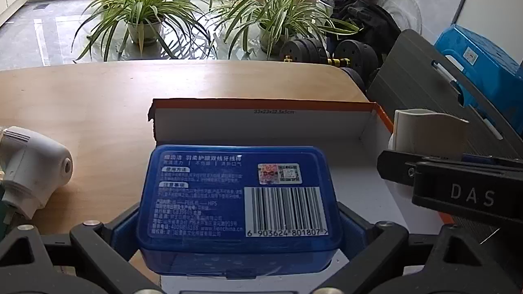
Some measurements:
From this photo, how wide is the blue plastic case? 3.2 in
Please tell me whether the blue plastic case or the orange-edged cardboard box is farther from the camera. The orange-edged cardboard box
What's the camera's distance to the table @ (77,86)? 12.3 in
